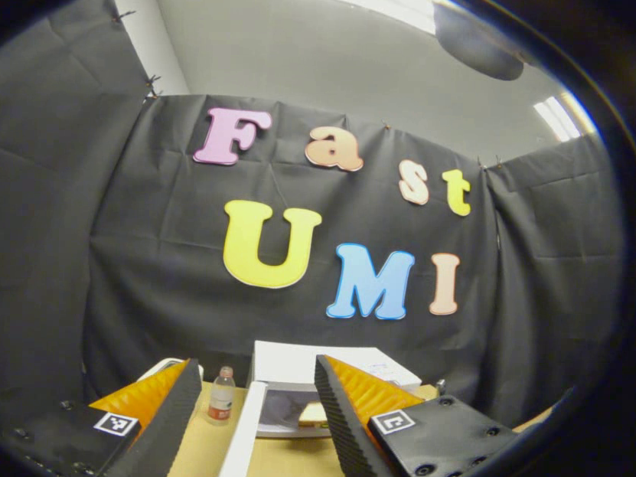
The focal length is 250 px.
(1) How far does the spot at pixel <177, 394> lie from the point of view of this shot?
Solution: ~8 cm
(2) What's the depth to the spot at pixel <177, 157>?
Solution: ~82 cm
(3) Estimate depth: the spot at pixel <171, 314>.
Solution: ~67 cm
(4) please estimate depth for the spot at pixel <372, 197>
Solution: ~103 cm
